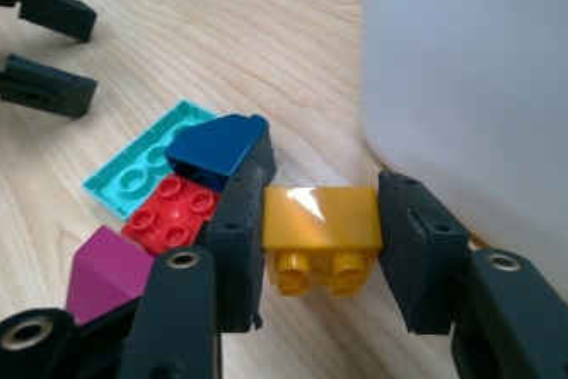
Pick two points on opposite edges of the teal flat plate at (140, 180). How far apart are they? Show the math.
Real size ≈ 6.3 cm
Opposite edges: (103, 202), (199, 105)
Size in the image = √((199 - 103)² + (202 - 105)²) = 136 px
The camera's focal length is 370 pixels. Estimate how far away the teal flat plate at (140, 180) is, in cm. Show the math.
Distance = focal length × real size / size in the image = 370 × 6.3 / 136 = 17.1 cm
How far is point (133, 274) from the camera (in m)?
0.11
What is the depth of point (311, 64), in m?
0.21
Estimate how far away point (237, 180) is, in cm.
9.9
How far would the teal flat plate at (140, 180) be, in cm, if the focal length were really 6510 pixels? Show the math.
Distance = focal length × real size / size in the image = 6510 × 6.3 / 136 = 301.6 cm
